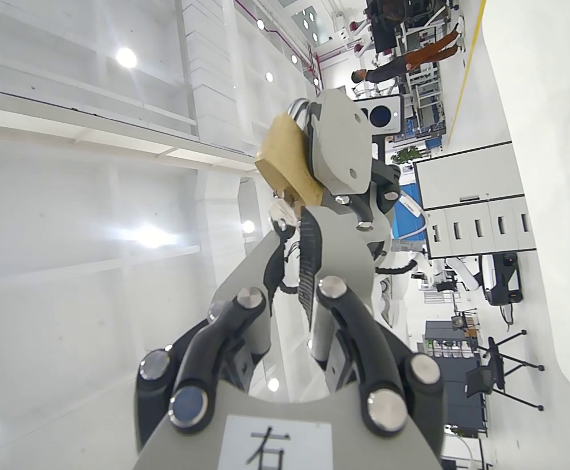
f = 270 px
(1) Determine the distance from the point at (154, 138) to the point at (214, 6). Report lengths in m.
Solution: ~2.26 metres.
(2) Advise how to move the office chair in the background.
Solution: Hold its backrest and roll it gently
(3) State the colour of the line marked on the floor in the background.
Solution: The line on the floor is yellow.
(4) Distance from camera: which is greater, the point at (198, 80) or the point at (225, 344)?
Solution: The point at (198, 80).
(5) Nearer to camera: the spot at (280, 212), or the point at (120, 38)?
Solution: The spot at (280, 212).
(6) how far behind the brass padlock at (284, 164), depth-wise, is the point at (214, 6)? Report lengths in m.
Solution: ~3.54 metres.
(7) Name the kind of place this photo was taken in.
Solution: A bright indoor robotics lab or workshop
